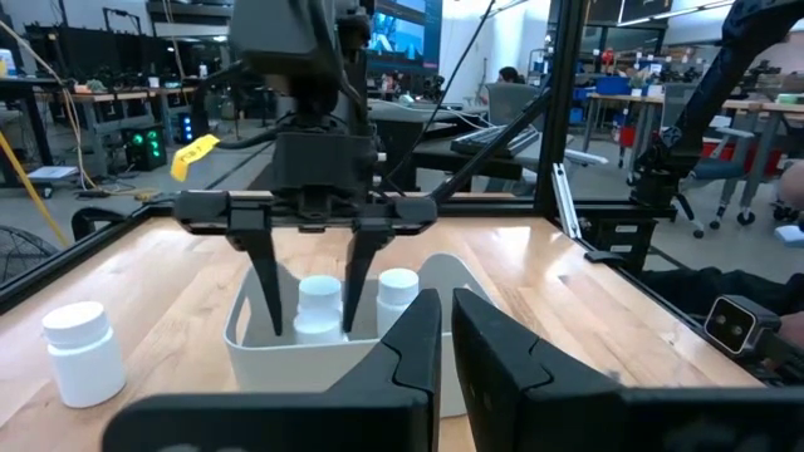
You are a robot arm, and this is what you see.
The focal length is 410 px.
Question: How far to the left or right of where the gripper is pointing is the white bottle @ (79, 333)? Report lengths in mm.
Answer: 248 to the left

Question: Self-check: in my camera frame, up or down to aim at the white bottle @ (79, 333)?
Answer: down

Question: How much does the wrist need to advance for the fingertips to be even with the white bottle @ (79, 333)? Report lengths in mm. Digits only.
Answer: 152

